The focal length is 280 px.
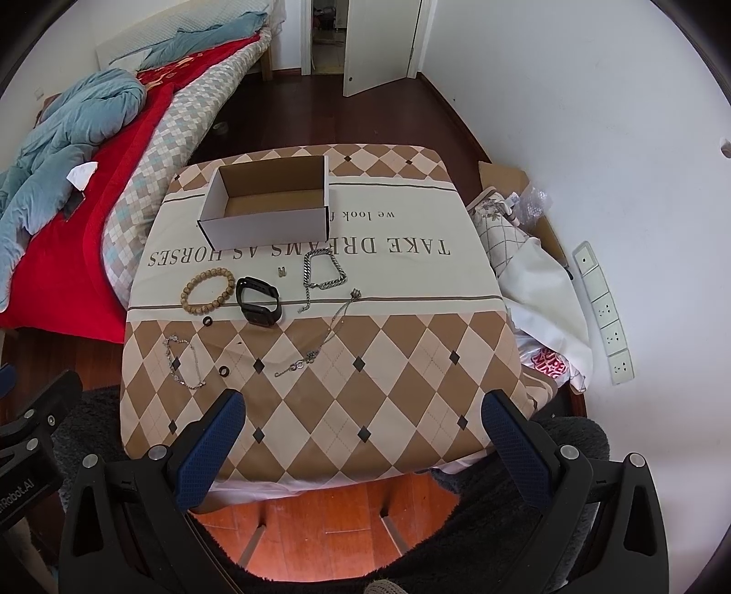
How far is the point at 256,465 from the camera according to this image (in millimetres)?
269

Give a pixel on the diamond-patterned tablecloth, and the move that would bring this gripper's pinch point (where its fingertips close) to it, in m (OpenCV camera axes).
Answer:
[411,393], offset (0.056, 0.062, 0.193)

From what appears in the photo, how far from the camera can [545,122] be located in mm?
712

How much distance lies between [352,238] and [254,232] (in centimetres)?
14.2

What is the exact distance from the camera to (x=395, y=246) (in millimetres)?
406

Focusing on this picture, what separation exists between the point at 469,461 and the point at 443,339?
0.167 meters

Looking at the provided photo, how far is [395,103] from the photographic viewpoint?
147.1 cm

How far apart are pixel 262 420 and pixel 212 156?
1.389 m

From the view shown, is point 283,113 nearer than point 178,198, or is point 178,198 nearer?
point 178,198

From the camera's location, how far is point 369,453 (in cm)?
28.9

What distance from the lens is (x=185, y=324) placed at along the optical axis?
12.90 inches

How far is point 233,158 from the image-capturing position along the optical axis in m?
0.473

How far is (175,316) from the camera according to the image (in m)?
0.331

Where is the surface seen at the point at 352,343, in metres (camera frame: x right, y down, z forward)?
(-0.014, 0.040, 0.341)

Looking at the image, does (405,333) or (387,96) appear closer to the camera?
(405,333)

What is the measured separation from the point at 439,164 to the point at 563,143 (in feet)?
2.059

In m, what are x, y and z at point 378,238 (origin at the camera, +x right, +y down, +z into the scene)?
(0.022, -0.107, 0.410)

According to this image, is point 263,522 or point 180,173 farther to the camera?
point 263,522
